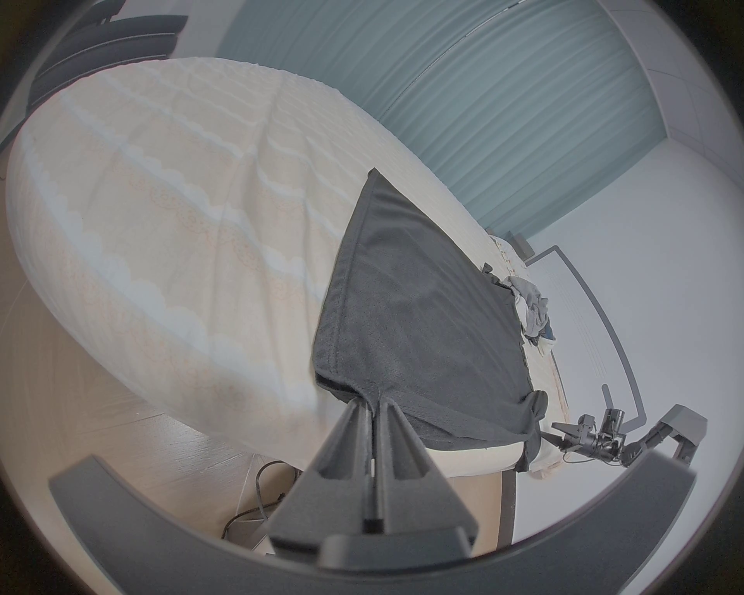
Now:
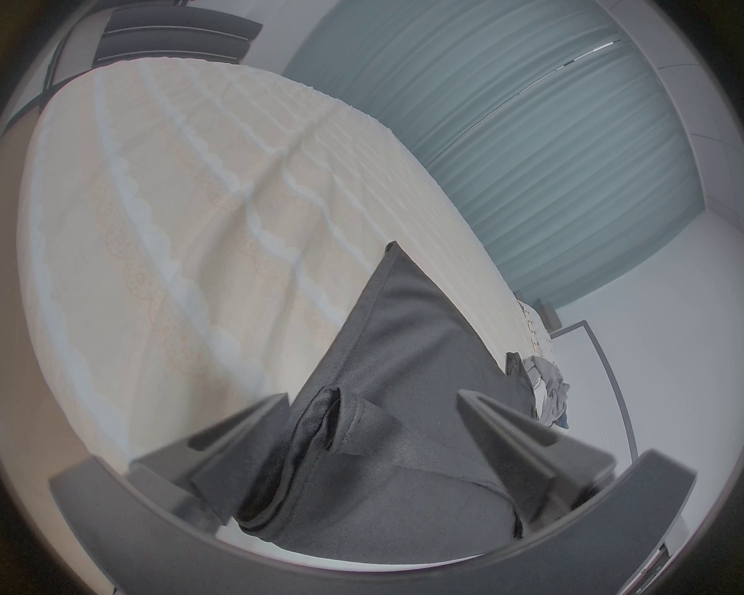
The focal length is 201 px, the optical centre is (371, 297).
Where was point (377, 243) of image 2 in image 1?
[355, 185]
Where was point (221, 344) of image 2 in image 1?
[269, 253]
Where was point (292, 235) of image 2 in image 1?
[293, 182]
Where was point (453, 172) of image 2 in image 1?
[407, 121]
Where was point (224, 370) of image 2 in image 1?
[277, 269]
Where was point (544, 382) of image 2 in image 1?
[524, 298]
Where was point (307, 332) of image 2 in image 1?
[325, 244]
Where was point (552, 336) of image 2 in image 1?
[527, 263]
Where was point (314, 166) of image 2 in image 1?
[288, 131]
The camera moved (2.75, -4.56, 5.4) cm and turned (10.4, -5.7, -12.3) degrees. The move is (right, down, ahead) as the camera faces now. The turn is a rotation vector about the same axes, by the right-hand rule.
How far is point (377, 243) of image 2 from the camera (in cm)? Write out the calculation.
Same point in image 1: (355, 185)
Lens distortion: too large to triangulate
Estimated depth ≈ 24.9 cm
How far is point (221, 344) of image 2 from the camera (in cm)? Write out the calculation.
Same point in image 1: (269, 253)
Lens distortion: too large to triangulate
Estimated depth ≈ 9.2 cm
